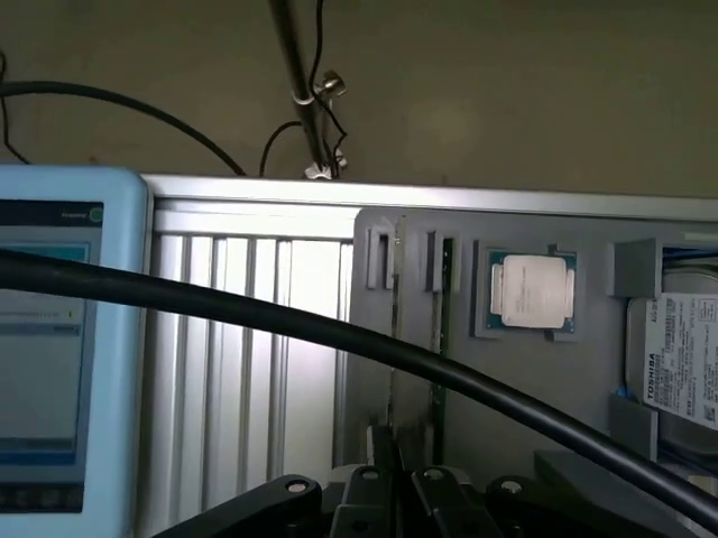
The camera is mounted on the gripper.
Input: Find any ram and give the pixel.
Output: 447,319
Input: Where in the image do you see the tablet screen, and how far from the camera (in metres)?
Output: 56,359, 0.235m
Input: Find the processor chip and give the pixel.
Output: 530,290
Input: Estimate the distance from the camera to the grey holder @ 583,392. Measure in metres.
Output: 0.270
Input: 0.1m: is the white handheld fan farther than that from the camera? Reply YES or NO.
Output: no white handheld fan visible
